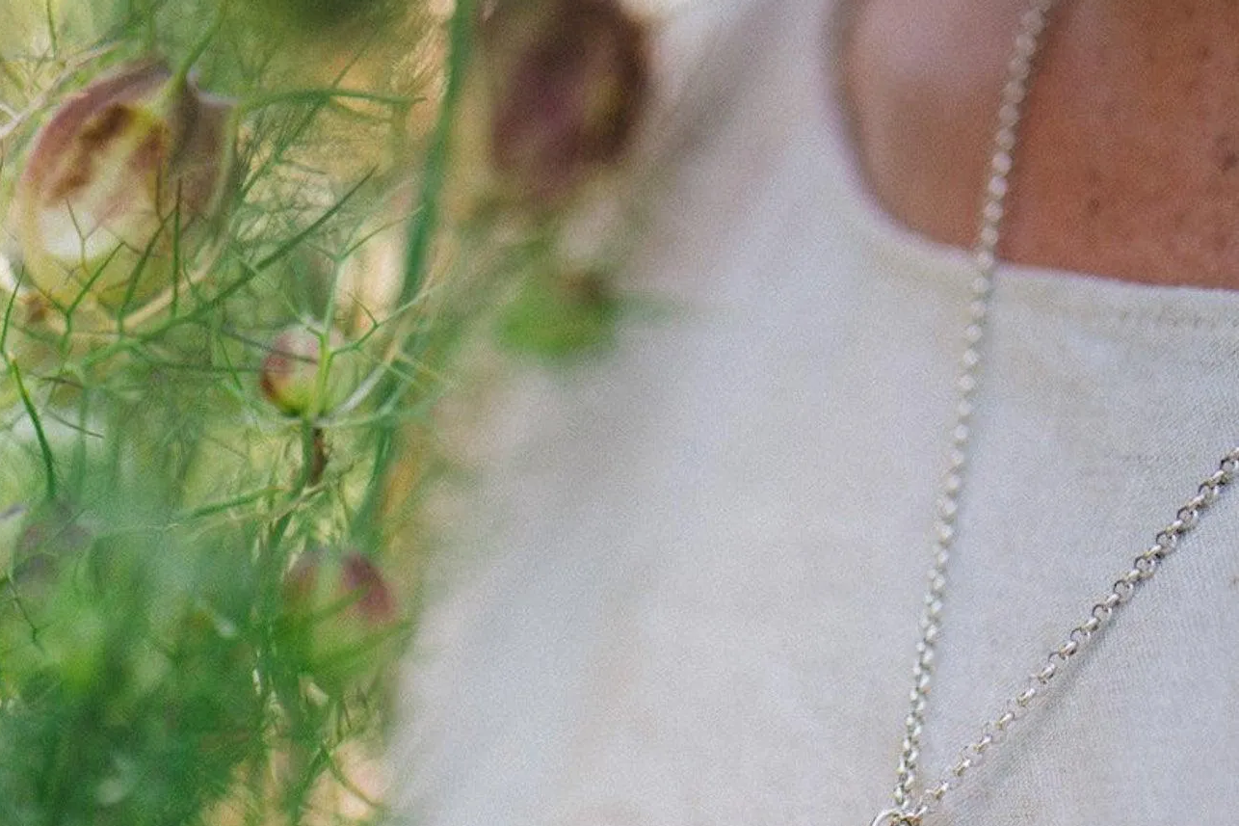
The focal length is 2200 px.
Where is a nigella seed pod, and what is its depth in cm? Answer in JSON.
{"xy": [125, 189], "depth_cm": 22.2}
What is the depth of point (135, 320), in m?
0.232
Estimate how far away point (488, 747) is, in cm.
31.2
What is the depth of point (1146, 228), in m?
0.271
